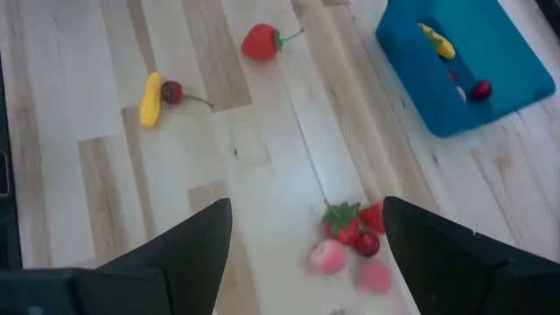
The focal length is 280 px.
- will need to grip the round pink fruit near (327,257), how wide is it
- The round pink fruit near (327,257): about 3.3 cm.
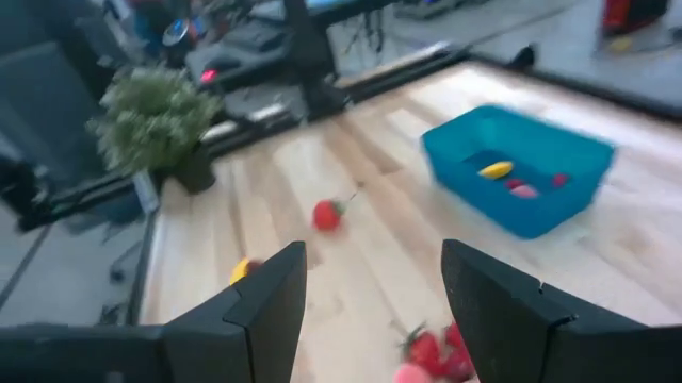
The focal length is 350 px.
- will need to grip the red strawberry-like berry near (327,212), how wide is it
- The red strawberry-like berry near (327,212): about 3.8 cm.
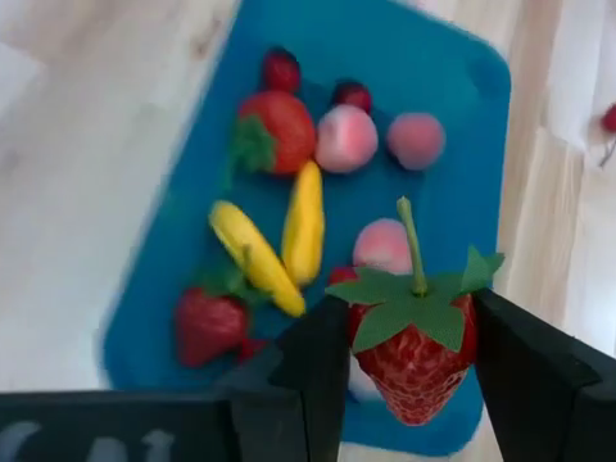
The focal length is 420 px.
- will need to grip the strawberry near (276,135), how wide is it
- The strawberry near (276,135): about 3.8 cm.
